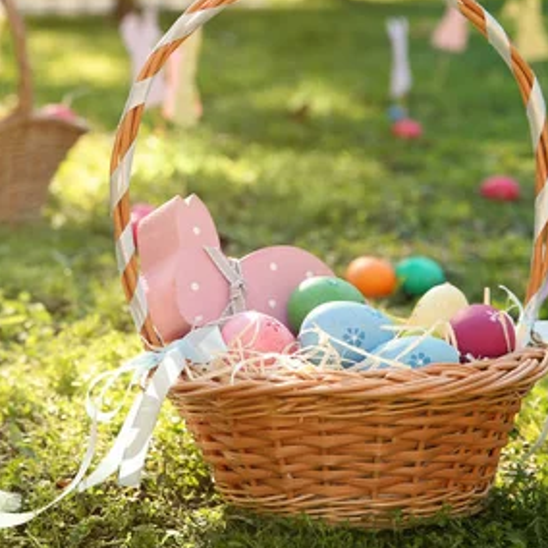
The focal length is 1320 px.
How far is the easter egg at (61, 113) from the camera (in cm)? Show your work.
Edges: (39, 110), (79, 118)
True size ≈ 15.5 cm
Size in pixels = sqrt((79 - 39)^2 + (118 - 110)^2) = 41 px
Distance = focal length * true size / size in pixels = 1320 * 15.5 / 41 = 499.0 cm
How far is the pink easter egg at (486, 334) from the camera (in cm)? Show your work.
Edges: (452, 330), (515, 330)
True size ≈ 12.5 cm
Size in pixels = 515 - 452 = 63 px
Distance = focal length * true size / size in pixels = 1320 * 12.5 / 63 = 261.9 cm
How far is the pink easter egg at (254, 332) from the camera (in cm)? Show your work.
Edges: (221, 334), (293, 335)
True size ≈ 14.2 cm
Size in pixels = sqrt((293 - 221)^2 + (335 - 334)^2) = 72 px
Distance = focal length * true size / size in pixels = 1320 * 14.2 / 72 = 260.3 cm
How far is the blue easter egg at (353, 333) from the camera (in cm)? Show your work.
Edges: (298, 333), (395, 333)
True size ≈ 19.3 cm
Size in pixels = 395 - 298 = 97 px
Distance = focal length * true size / size in pixels = 1320 * 19.3 / 97 = 262.6 cm
